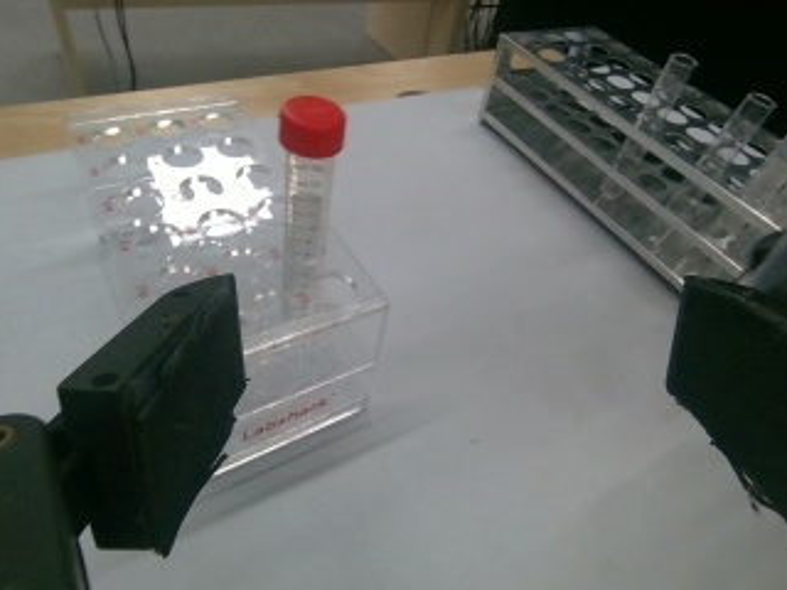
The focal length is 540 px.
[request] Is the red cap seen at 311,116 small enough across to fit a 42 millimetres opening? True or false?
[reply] True
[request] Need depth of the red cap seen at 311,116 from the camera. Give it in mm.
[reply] 164 millimetres
